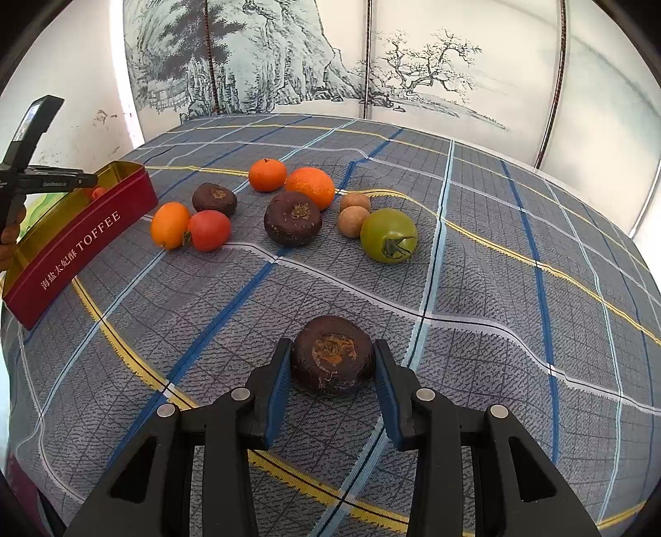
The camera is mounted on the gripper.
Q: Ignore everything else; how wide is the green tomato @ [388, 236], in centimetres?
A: approximately 3.8 cm
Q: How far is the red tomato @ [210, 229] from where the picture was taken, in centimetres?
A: approximately 16.7 cm
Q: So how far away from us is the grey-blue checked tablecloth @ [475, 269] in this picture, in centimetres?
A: approximately 15.5 cm
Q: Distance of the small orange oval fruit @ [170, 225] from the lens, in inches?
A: approximately 6.5 in
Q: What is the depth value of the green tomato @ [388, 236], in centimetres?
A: approximately 15.4 cm
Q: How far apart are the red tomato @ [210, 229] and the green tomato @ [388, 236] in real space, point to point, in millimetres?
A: approximately 124 mm
